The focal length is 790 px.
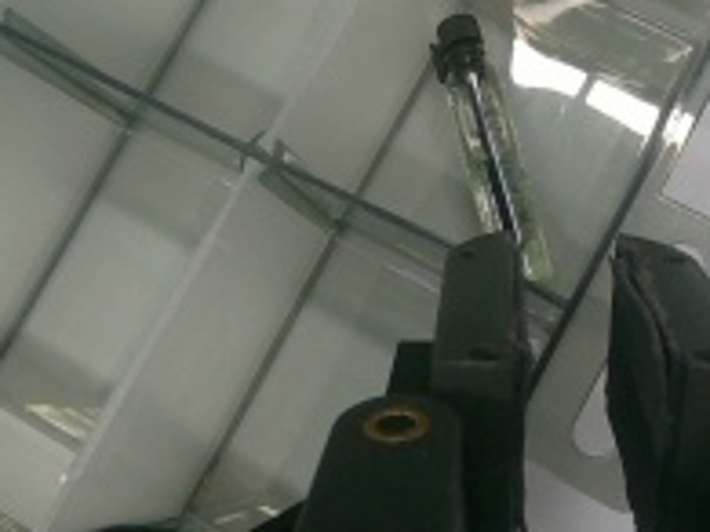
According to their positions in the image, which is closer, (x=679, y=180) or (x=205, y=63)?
(x=679, y=180)

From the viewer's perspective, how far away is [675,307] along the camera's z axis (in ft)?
0.26

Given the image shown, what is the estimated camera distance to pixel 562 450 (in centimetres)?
13.6

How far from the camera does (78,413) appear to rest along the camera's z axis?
0.522ft

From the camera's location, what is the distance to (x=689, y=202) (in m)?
0.14

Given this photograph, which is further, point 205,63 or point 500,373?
point 205,63

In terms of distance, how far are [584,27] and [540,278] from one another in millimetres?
50

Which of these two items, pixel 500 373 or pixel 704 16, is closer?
pixel 500 373

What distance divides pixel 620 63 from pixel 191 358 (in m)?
0.09

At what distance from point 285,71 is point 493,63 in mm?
41

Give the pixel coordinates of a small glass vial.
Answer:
(489, 154)

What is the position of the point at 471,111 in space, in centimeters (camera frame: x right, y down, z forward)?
(2.2, -2.9, 14.8)

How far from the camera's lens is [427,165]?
0.494 ft

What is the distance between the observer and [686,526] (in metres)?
0.07

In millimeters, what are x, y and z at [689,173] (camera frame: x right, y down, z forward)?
(62, -17, 139)

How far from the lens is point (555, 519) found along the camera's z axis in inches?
5.33

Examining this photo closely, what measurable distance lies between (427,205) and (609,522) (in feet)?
0.22

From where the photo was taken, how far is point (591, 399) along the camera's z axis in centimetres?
13.6
